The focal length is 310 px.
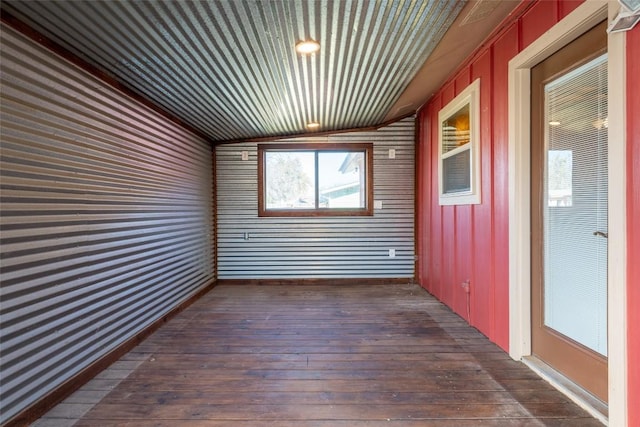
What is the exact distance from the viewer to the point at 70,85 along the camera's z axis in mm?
2051

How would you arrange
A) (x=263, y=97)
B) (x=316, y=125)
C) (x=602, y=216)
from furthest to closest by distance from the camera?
(x=316, y=125), (x=263, y=97), (x=602, y=216)

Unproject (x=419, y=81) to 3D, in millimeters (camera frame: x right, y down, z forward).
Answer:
(1036, -1375, 3221)

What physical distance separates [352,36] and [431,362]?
2465mm

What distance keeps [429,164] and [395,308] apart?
6.32 feet

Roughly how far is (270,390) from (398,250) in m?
3.23

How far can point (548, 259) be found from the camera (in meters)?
2.19

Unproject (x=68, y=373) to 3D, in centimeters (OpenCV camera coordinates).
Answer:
(-163, 104, 200)

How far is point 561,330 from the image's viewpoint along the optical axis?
2070 millimetres

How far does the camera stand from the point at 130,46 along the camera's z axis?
6.61ft

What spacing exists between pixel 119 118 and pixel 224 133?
1.87 m

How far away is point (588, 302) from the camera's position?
1864mm

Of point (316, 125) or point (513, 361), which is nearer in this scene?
point (513, 361)

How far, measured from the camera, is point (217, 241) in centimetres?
486

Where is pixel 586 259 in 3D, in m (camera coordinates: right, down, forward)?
(1.61, 0.28, 1.87)

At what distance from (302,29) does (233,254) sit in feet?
11.8

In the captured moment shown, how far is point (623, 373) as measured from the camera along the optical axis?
4.83 feet

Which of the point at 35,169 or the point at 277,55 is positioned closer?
the point at 35,169

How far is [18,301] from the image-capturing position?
66.2 inches

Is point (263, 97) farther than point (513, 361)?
Yes

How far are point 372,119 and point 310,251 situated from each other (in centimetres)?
217

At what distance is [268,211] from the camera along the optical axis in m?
4.86

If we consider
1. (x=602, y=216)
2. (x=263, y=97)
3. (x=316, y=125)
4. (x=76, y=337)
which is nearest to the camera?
(x=602, y=216)
